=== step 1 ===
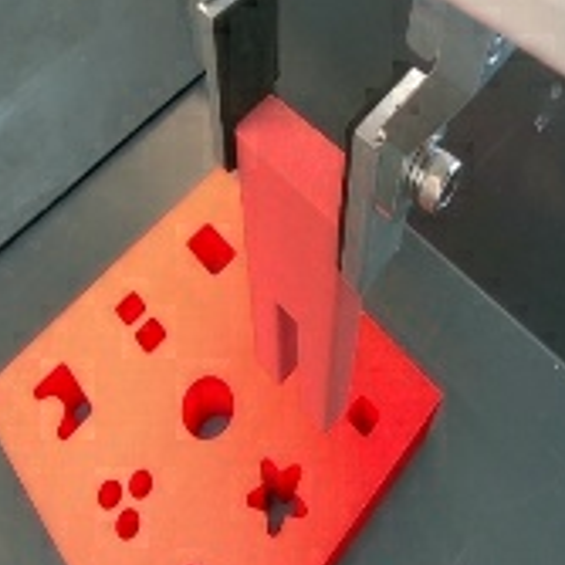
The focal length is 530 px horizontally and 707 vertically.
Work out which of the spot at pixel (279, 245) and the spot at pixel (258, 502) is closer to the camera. spot at pixel (279, 245)
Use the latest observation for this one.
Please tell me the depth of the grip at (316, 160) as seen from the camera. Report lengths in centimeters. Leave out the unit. 13.9
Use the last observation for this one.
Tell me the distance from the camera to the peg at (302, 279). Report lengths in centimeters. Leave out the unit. 15.6
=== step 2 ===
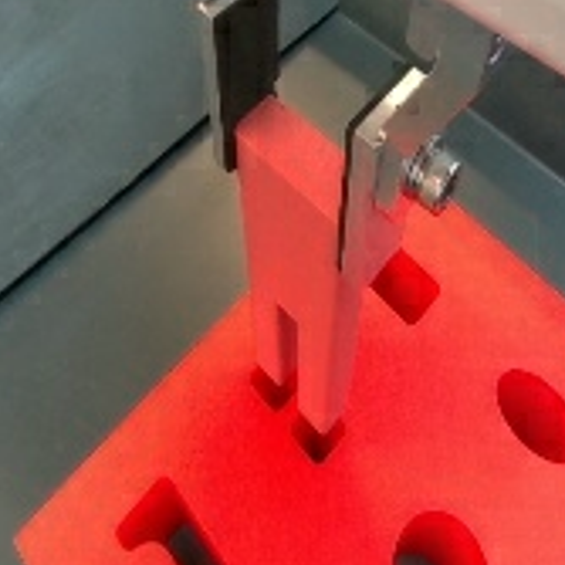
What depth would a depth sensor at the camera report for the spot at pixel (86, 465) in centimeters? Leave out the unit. 21.3
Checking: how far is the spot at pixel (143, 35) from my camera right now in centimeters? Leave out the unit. 34.5
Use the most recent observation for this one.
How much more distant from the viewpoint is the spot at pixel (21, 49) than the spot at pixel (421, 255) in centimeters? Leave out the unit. 5.2
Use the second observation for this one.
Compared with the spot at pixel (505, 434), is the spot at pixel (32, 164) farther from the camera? yes
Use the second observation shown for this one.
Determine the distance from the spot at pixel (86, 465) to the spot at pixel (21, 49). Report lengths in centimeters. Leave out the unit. 20.1
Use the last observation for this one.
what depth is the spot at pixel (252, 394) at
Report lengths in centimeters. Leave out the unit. 22.7
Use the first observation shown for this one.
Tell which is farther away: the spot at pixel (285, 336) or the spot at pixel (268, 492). spot at pixel (268, 492)
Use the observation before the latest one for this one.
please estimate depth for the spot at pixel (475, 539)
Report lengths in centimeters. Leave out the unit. 36.1
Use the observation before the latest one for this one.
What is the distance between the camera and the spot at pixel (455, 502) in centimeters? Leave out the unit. 37.2
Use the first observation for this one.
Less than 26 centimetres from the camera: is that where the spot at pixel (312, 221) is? yes
